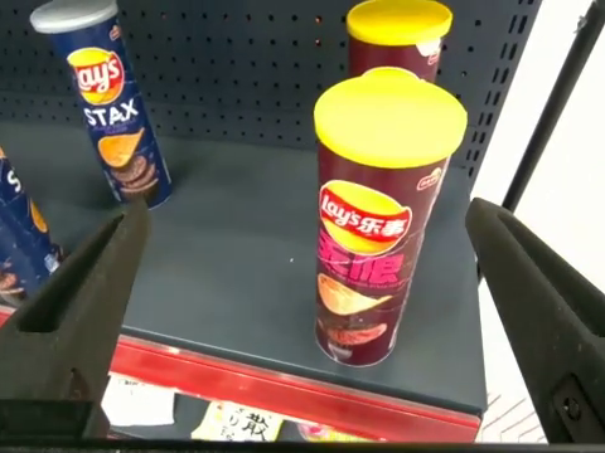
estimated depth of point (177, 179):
49 cm
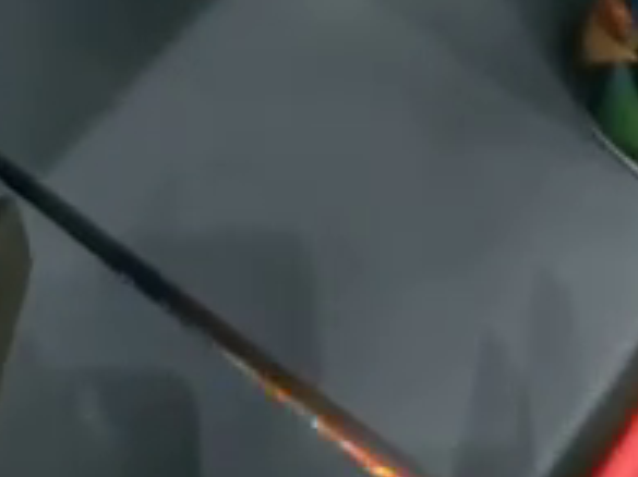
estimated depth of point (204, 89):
27 cm
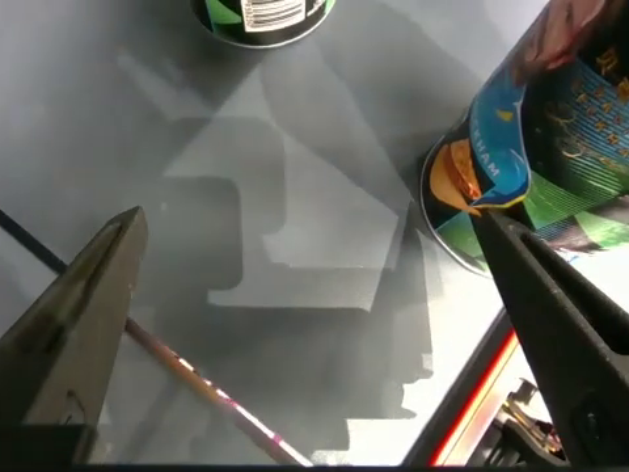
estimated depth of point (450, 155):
14 cm
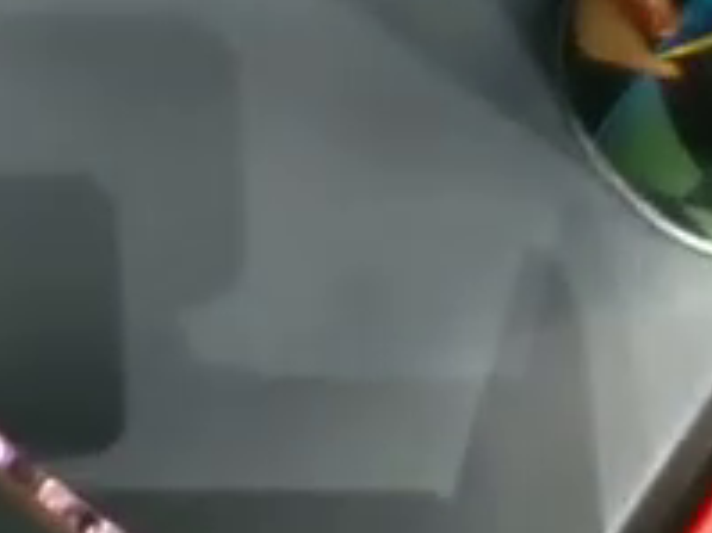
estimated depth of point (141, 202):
18 cm
